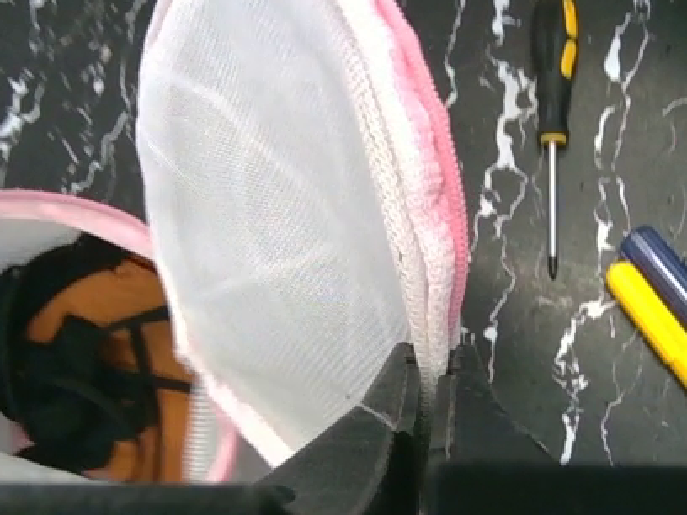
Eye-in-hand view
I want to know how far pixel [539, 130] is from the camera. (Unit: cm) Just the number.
38.6
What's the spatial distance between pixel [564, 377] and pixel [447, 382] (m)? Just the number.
0.273
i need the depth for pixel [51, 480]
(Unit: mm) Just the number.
367
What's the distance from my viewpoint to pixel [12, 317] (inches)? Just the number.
14.5
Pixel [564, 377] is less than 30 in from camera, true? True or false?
True
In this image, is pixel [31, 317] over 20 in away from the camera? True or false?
False
